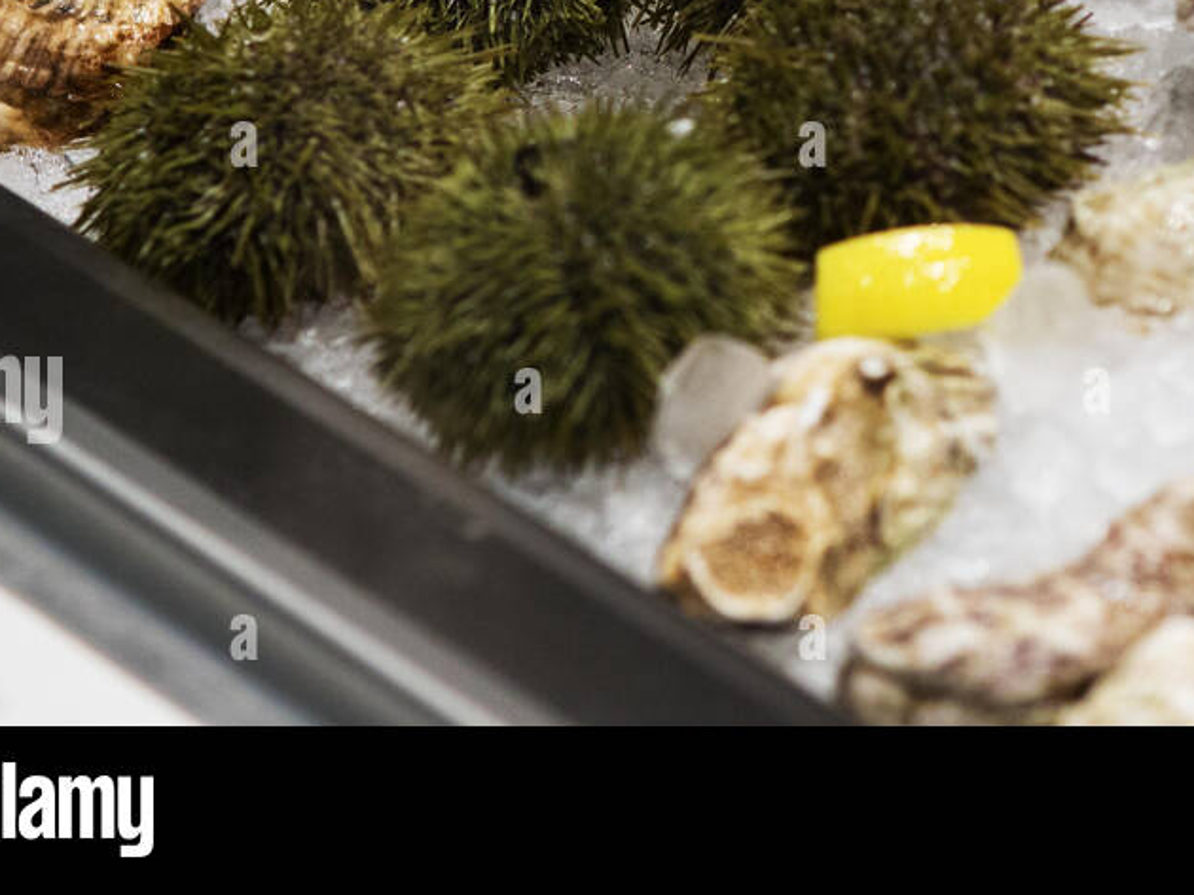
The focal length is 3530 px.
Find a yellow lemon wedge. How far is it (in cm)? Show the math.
Pixel: (916, 279)
Endpoints: (817, 296), (1022, 260)
Size in pixels = √((1022 − 817)² + (296 − 260)²) = 208 px
Actual size ≈ 3.7 cm
Distance = focal length × actual size / size in pixels = 3530 × 3.7 / 208 = 62.8 cm
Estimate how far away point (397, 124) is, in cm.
65.7
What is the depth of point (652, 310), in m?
0.613
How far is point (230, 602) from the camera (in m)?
0.601
